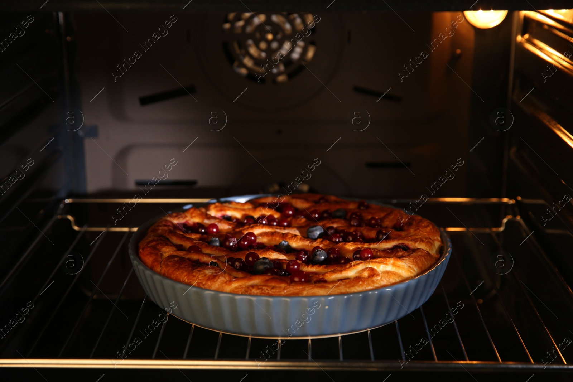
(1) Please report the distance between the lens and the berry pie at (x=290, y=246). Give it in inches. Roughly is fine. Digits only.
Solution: 35
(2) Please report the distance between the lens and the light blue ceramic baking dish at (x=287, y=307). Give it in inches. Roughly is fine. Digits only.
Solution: 30
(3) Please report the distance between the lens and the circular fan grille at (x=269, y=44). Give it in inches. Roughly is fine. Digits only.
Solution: 39
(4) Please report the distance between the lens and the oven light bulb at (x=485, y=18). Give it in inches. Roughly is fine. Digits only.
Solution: 34
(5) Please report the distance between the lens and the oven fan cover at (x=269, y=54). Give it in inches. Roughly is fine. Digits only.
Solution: 39
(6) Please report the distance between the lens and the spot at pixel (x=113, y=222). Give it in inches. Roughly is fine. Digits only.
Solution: 41
